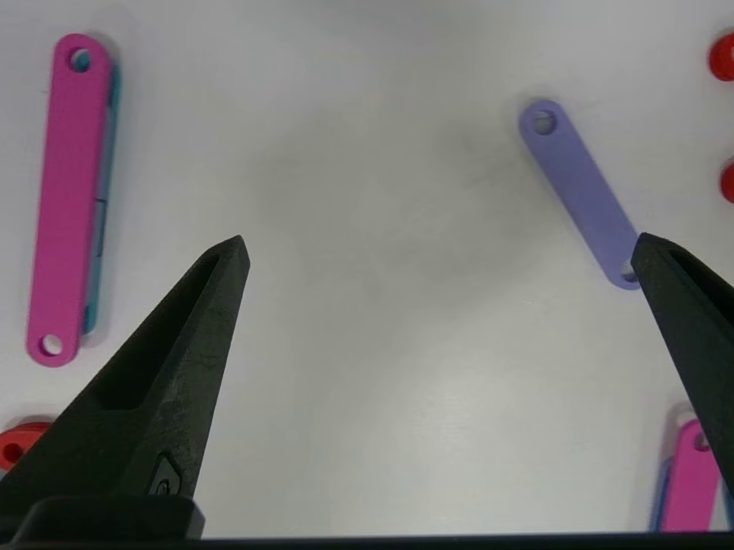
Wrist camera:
camera range to the surface at (377, 99) (inches): 7.8
relative depth the surface at (208, 112) wrt the surface at (717, 399) (inches): 4.8
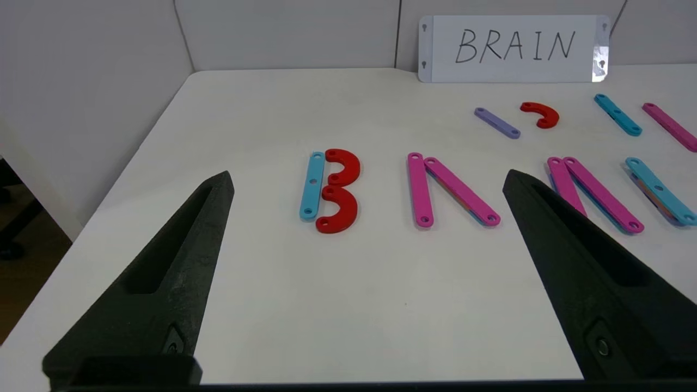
camera range to the surface at (121, 29) (inches): 18.7
relative depth the surface at (654, 50) wrt the surface at (482, 345) (inches): 13.3
